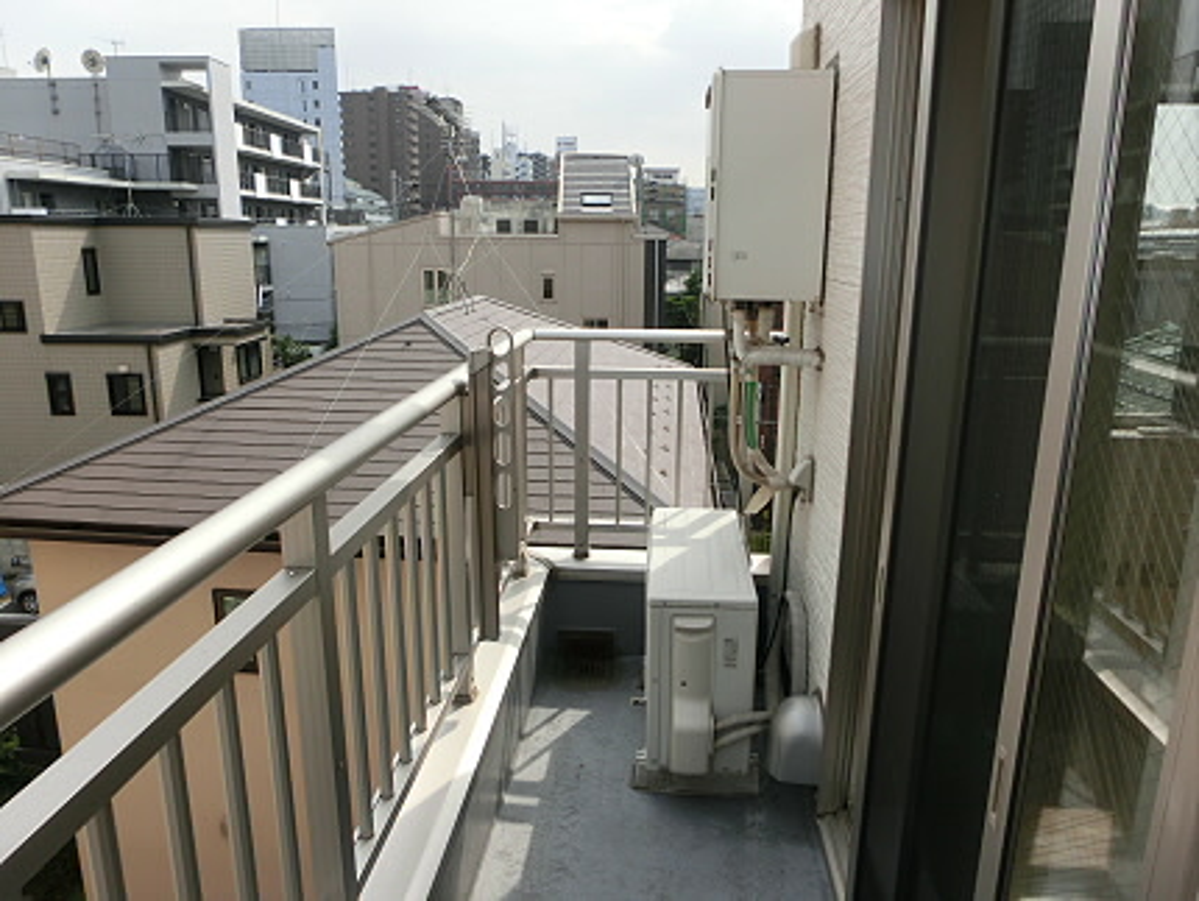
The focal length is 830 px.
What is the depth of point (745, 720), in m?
2.28
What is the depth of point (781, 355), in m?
2.50
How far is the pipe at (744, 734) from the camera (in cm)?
230.7
